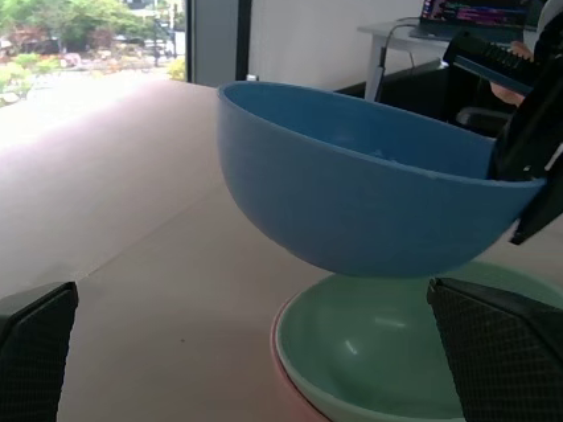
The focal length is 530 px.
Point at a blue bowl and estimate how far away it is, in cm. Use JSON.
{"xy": [369, 189], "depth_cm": 19.4}
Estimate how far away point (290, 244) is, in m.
0.24
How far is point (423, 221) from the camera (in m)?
0.20
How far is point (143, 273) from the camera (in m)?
0.39
